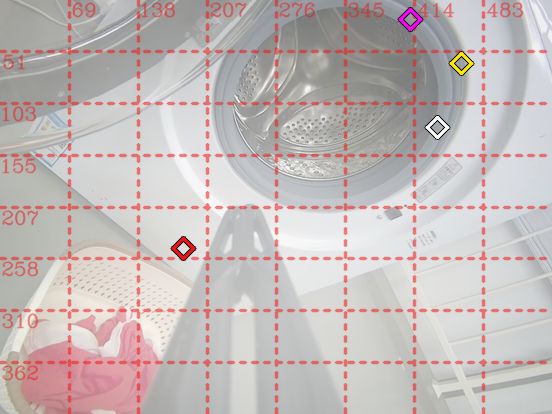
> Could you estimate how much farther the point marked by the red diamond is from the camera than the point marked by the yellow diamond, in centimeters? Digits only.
22.4
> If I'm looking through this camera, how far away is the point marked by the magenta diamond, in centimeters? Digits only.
35.5
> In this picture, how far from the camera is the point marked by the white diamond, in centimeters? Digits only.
43.2
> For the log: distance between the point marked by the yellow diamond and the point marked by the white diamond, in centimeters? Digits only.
8.6
